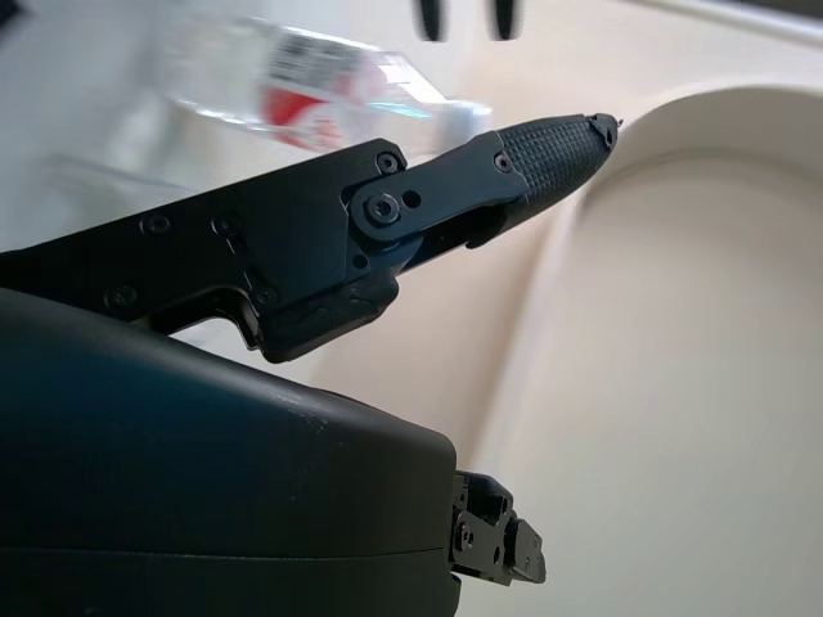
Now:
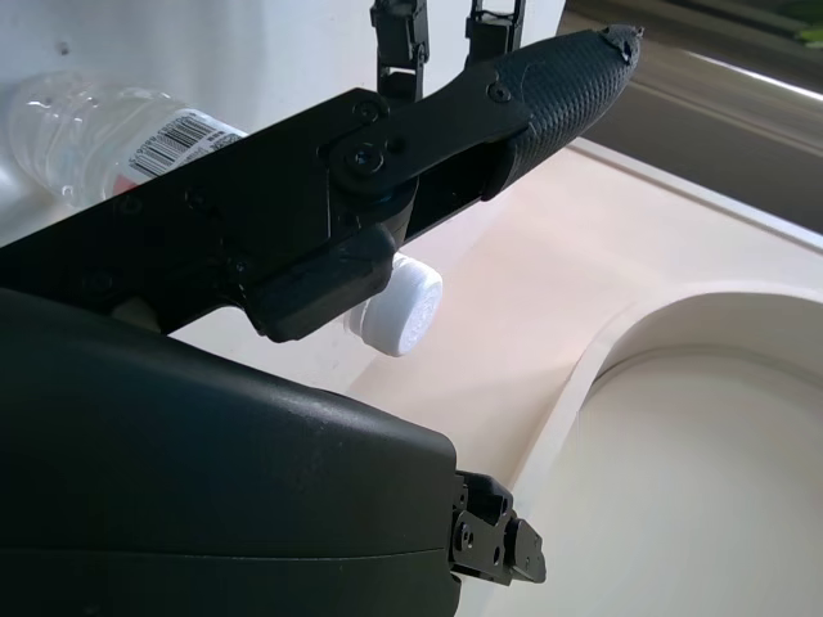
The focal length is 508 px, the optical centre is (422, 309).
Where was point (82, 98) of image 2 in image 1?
[208, 35]
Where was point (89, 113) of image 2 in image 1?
[218, 46]
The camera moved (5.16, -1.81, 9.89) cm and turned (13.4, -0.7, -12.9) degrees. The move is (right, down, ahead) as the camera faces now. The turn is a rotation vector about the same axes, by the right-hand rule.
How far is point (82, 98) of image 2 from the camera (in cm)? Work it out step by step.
Match in image 1: (208, 35)
Lens distortion: small
With the camera's turn undone = (208, 35) rotated by (-13.4, 0.7, 12.9) degrees = (283, 139)
Disparity in x = 283 - 82 = 201 px
Pixels from centre = 283 - 422 = -139 px
Depth = (focal length * move right - pixels from centre * move ahead) / disparity = (508 * 5.16 - (-139) * 9.89) / 201 = (2621.28 - (-1374.71)) / 201 = 3995.99 / 201 = 19.9 cm
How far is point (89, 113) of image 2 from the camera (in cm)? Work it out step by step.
Match in image 1: (218, 46)
Lens distortion: small
With the camera's turn undone = (218, 46) rotated by (-13.4, 0.7, 12.9) degrees = (289, 149)
Disparity in x = 289 - 89 = 200 px
Pixels from centre = 289 - 422 = -133 px
Depth = (focal length * move right - pixels from centre * move ahead) / disparity = (508 * 5.16 - (-133) * 9.89) / 200 = (2621.28 - (-1315.37)) / 200 = 3936.65 / 200 = 19.7 cm
